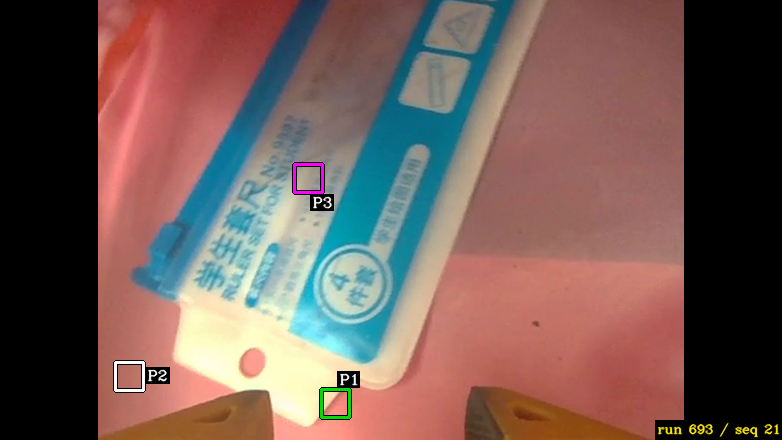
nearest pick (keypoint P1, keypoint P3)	keypoint P1
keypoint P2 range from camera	15 centimetres
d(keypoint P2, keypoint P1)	6 centimetres
